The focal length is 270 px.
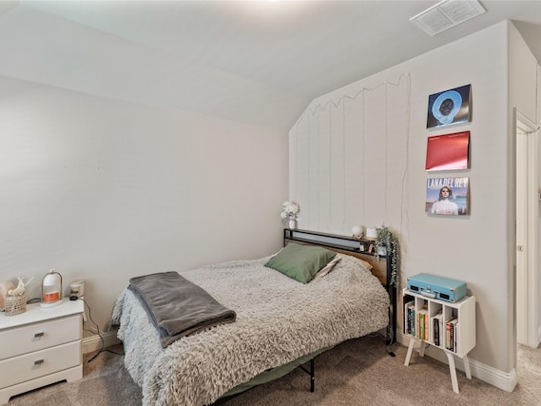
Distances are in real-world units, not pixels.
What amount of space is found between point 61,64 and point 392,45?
2.73 m

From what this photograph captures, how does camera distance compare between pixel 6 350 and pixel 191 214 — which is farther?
pixel 191 214

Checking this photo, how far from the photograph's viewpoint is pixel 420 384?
201 centimetres

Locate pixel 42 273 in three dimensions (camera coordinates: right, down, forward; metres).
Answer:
(-1.93, 0.60, 2.28)

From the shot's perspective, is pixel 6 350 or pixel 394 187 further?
pixel 394 187

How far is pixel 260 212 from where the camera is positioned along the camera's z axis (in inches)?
141

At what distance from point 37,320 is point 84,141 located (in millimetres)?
1486

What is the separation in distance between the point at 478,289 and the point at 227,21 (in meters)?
2.78

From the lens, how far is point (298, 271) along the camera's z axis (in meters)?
2.58

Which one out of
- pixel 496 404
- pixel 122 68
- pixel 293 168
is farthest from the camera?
pixel 293 168

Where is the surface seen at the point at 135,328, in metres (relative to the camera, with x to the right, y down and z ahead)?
(-0.91, 0.85, 1.83)

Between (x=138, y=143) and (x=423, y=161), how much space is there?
8.90 ft

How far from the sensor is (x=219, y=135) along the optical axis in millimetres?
3212

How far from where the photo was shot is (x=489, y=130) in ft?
6.71

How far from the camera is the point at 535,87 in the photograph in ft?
8.16

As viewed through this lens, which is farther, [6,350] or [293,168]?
[293,168]

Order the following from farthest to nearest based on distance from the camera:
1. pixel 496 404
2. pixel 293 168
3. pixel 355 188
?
pixel 293 168
pixel 355 188
pixel 496 404

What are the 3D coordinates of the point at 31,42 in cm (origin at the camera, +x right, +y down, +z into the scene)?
(-176, -119, 199)

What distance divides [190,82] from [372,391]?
3078 millimetres

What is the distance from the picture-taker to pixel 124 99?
259 cm

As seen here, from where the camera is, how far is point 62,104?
2.33 metres

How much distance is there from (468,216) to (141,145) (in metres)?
3.01

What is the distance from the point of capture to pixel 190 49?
233cm
